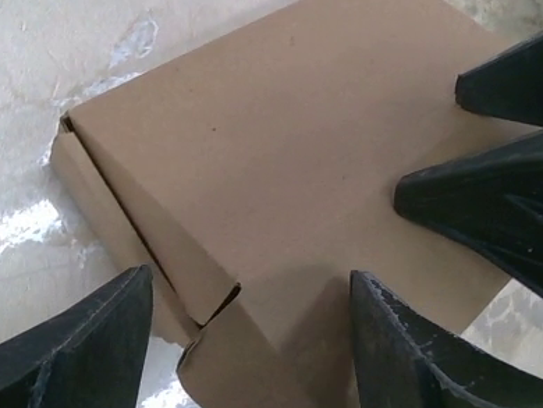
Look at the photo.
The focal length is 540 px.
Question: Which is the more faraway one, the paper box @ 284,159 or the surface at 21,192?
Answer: The surface at 21,192 is the farther one.

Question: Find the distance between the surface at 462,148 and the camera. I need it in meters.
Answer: The camera is 0.192 m from the surface at 462,148.

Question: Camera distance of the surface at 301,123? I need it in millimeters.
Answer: It's 187 mm away.

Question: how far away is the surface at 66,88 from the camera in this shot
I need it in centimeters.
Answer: Roughly 23.7 cm.

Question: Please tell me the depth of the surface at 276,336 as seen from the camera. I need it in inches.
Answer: 5.7 in or so.

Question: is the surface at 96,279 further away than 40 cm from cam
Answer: No.

